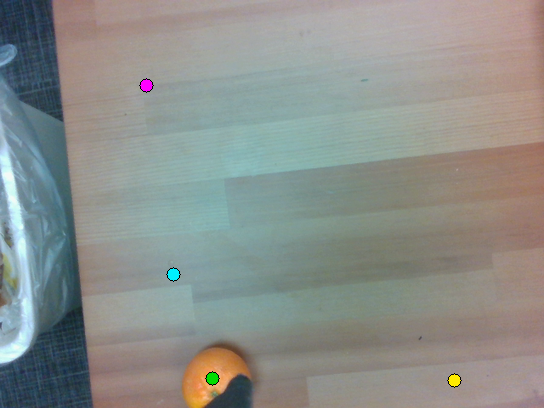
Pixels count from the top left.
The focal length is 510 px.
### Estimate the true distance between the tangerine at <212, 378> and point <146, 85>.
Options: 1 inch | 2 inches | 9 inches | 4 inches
9 inches

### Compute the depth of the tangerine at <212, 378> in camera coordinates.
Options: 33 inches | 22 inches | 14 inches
14 inches

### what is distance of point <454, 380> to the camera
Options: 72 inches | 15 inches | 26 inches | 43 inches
15 inches

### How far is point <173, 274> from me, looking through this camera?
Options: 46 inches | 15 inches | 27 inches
15 inches

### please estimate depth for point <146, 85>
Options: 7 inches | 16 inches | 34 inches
16 inches

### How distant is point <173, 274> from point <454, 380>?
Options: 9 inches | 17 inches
9 inches

